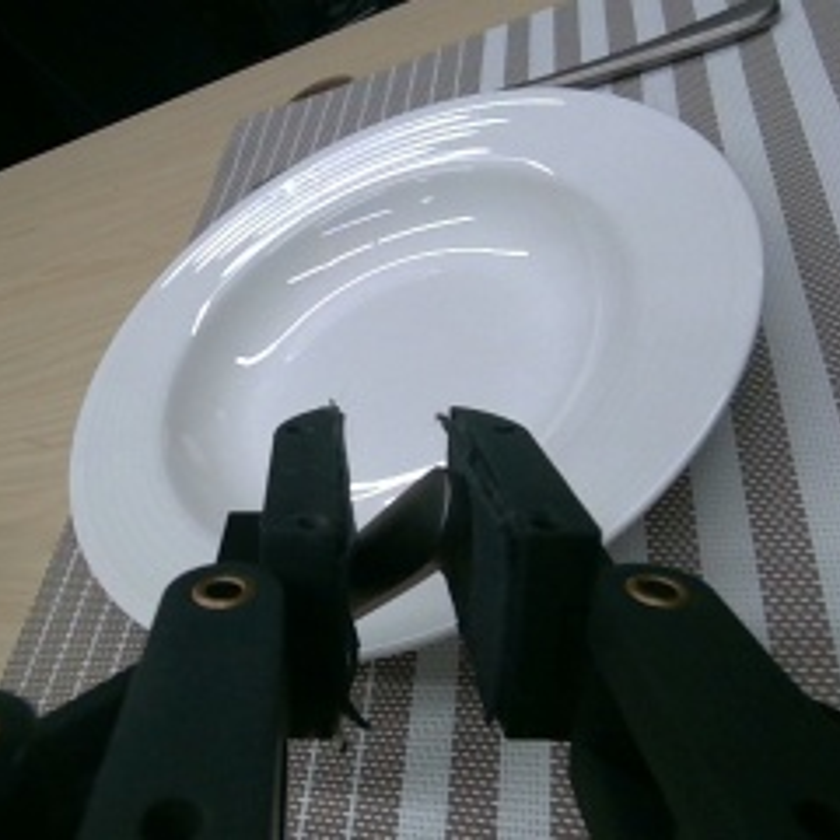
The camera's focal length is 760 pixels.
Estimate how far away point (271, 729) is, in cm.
5.5
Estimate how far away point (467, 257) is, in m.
0.270
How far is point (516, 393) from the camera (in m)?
0.224
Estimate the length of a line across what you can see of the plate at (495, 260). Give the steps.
Actual size ≈ 20.8 cm
Opposite edges: (87, 403), (760, 273)
Size in the image = √((760 - 87)² + (403 - 273)²) = 685 px
